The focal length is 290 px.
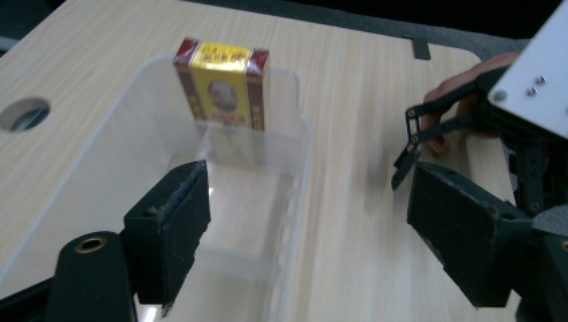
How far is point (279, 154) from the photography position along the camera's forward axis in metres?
0.258

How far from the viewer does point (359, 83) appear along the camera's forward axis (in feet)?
1.189

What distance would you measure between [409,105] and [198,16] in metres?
0.318

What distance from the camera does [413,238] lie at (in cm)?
26.1

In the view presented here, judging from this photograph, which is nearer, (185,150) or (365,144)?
(185,150)

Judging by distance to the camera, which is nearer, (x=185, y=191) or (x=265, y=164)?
(x=185, y=191)

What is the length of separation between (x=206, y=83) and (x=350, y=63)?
241mm

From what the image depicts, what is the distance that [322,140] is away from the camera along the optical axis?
1.028 feet

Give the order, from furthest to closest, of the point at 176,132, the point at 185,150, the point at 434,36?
the point at 434,36 → the point at 185,150 → the point at 176,132

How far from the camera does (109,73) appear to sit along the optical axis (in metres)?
0.353

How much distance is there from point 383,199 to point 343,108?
0.119 meters

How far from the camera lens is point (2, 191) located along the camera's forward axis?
10.42 inches

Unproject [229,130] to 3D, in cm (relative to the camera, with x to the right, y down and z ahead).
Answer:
(-4.5, -2.5, 24.0)

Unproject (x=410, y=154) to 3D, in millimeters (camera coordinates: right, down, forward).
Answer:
(106, -5, 244)

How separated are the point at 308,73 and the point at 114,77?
23.7 cm

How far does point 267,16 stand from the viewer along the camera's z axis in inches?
16.92

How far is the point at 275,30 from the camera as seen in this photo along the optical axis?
0.413 m

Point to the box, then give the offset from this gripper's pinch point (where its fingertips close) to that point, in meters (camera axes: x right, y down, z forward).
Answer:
(225, 83), offset (-0.049, -0.060, 0.084)
